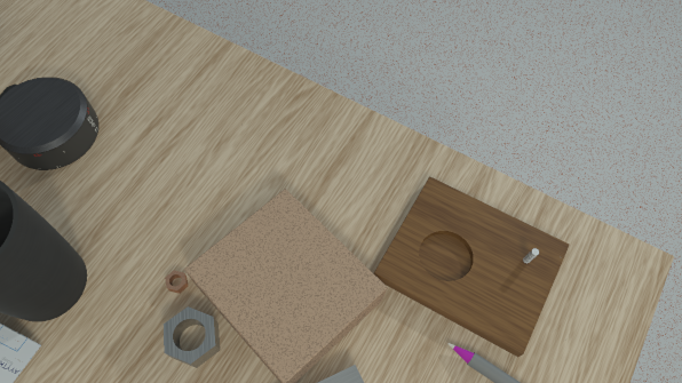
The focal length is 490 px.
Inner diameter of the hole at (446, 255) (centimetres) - 4.5 centimeters
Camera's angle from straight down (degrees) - 29 deg
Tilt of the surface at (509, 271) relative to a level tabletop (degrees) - 0 deg
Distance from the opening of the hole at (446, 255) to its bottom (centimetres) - 0.7 centimeters
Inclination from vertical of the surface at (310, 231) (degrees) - 90 deg
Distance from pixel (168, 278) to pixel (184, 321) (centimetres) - 4.3 centimeters
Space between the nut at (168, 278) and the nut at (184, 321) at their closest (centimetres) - 2.1 centimeters
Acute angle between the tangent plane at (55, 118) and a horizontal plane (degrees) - 0 deg
